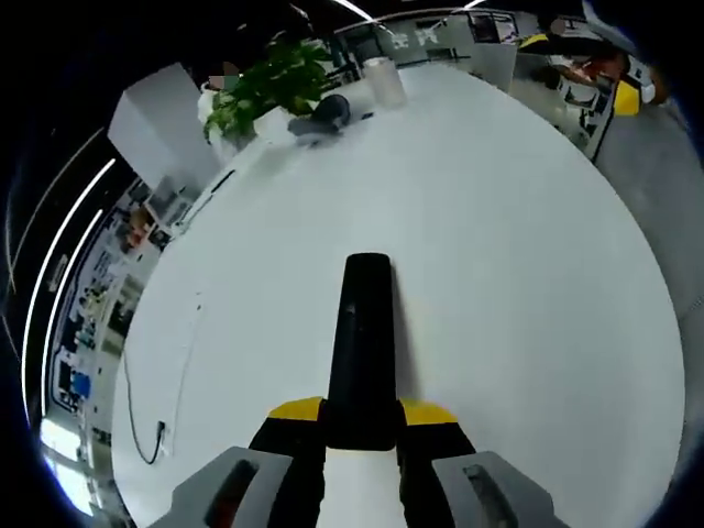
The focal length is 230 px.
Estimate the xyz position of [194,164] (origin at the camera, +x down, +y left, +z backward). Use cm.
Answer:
(-132.2, 189.1, -181.8)

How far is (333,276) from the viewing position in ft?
0.722

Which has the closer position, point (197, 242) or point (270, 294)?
point (270, 294)

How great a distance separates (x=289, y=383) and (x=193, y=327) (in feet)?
0.726

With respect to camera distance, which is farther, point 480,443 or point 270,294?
point 270,294

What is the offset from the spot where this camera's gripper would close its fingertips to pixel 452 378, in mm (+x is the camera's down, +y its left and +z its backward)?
(12, -61, -12)

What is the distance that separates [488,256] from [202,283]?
41.0cm

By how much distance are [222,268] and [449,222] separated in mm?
327

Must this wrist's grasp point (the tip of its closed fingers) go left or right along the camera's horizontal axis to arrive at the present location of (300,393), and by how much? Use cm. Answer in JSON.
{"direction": "left", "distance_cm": 4.9}

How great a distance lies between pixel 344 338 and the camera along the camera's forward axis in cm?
13.3

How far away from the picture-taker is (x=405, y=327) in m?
0.168

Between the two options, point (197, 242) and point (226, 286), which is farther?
point (197, 242)

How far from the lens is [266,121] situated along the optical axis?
0.467 m

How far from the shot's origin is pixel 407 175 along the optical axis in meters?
0.266

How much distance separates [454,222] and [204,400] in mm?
336

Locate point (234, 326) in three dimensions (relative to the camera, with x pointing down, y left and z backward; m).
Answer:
(0.050, 0.152, -0.240)

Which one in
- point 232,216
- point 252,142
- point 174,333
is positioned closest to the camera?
point 174,333

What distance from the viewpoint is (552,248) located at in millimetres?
149

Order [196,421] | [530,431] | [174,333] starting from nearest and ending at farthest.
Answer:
1. [530,431]
2. [196,421]
3. [174,333]

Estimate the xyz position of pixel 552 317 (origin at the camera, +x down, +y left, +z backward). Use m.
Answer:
(0.024, -0.135, -0.125)

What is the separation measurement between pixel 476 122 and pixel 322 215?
0.308 m

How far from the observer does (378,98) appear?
443 mm

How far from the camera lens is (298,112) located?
445 millimetres

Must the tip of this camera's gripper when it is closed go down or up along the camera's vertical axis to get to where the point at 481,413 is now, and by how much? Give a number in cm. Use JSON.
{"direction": "down", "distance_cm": 3.1}

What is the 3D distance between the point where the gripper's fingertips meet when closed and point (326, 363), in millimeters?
60

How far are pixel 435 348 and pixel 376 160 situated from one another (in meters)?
0.281

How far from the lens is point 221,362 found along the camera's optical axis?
0.220 m
